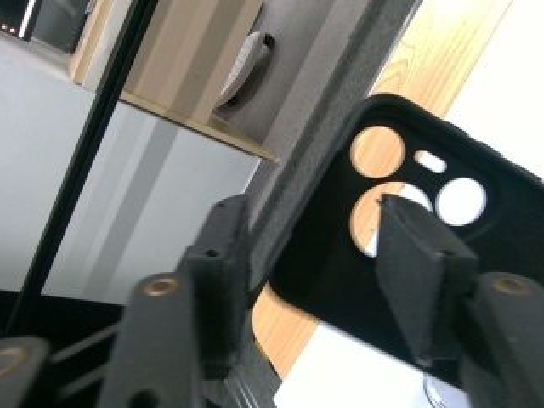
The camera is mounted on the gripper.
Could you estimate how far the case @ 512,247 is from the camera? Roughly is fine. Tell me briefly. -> The depth of the case @ 512,247 is 12 cm.
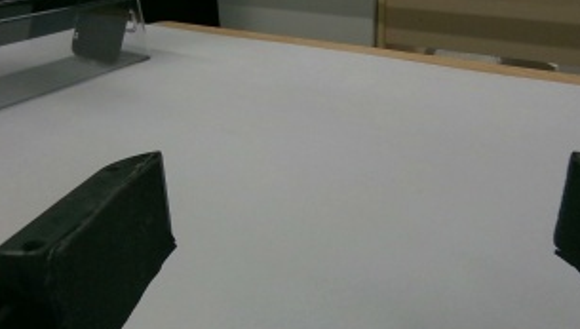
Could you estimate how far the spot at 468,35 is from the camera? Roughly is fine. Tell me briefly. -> The depth of the spot at 468,35 is 134 cm.
